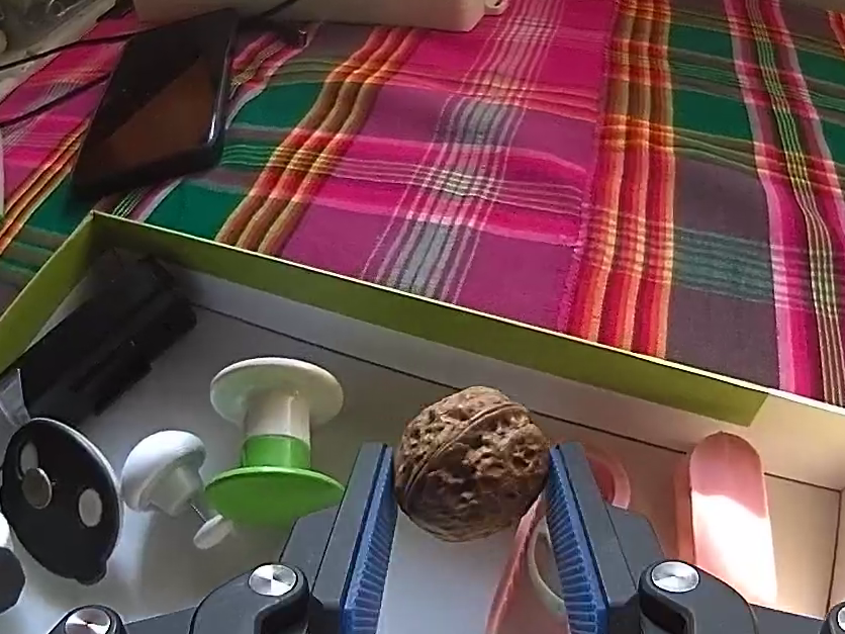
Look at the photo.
Which side of centre would the dark rectangular gadget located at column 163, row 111 appear on in a copy of this photo wrongly mirrored left-to-right twice, right or left?
left
Pulled directly away from the camera, would the walnut lead the way ahead of the dark rectangular gadget?
no
Turn the image a quarter turn counterclockwise. Which of the walnut or the dark rectangular gadget would then be further right?
the walnut
Numbering them 1 and 2 from the left in this photo, which gets number 1, the walnut or the dark rectangular gadget?
the dark rectangular gadget
